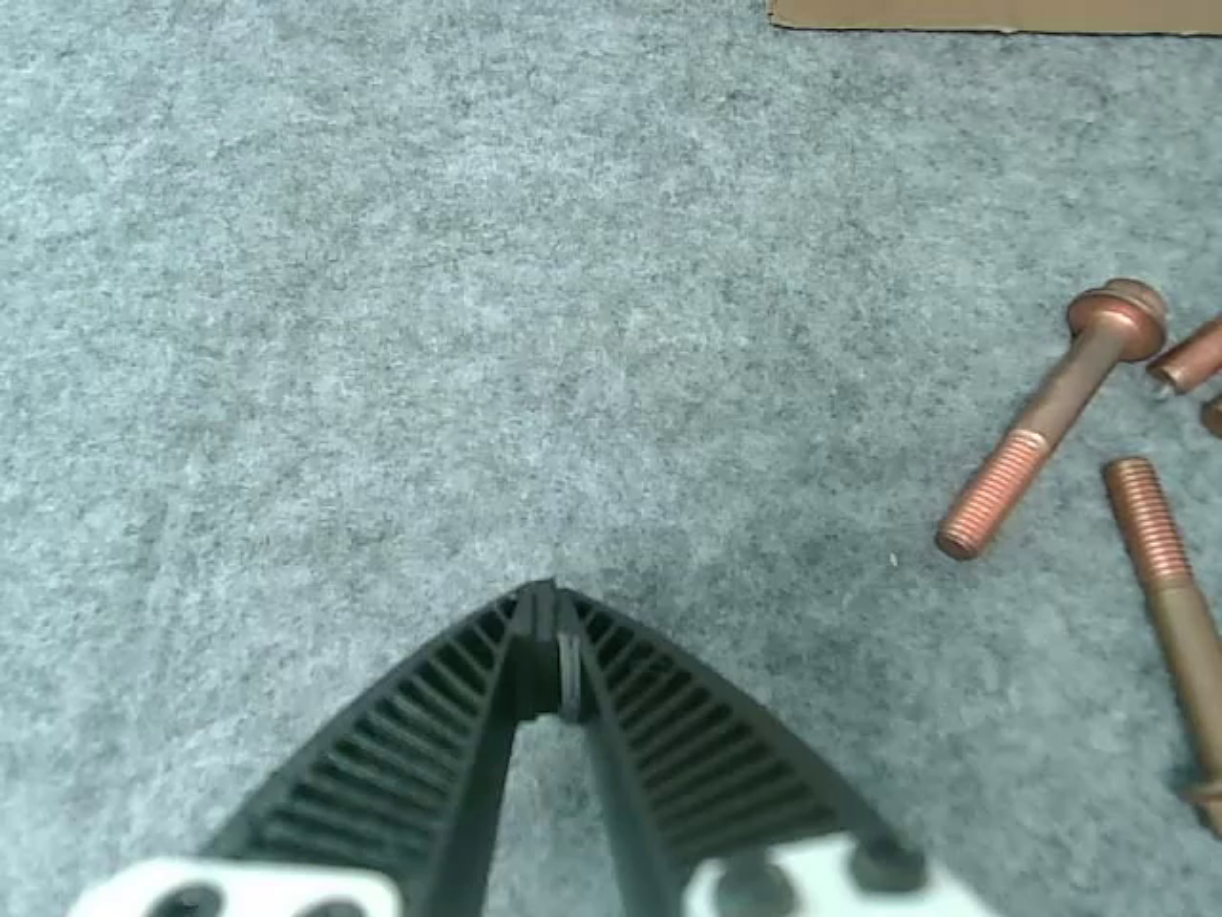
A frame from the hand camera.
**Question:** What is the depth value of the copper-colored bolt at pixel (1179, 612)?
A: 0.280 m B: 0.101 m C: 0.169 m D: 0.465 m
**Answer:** C

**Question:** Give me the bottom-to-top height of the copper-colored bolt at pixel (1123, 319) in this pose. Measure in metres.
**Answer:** 0.016 m.

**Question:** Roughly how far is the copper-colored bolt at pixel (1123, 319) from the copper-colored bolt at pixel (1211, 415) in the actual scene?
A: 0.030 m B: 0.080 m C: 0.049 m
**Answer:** A

